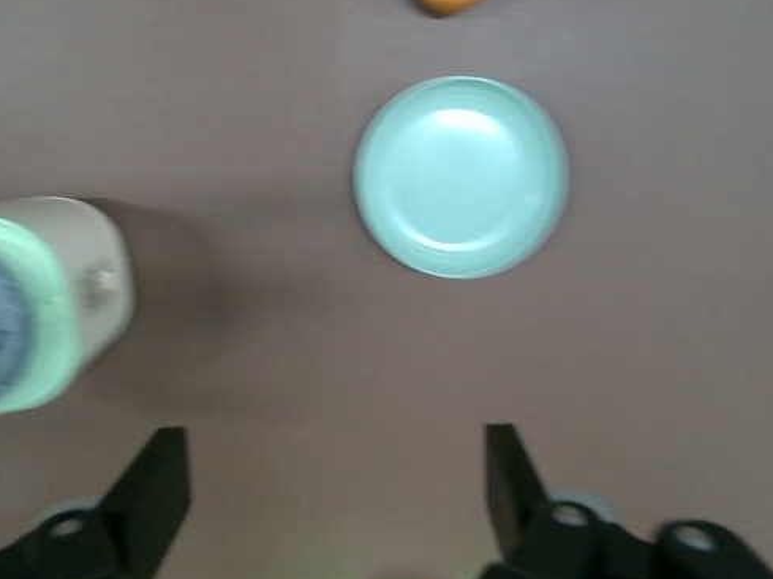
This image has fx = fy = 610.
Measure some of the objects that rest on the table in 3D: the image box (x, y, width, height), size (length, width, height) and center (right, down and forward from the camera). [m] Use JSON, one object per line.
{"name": "turquoise plate", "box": [354, 76, 213, 202], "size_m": [0.203, 0.195, 0.022], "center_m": [0.073, -0.109, 0.603]}

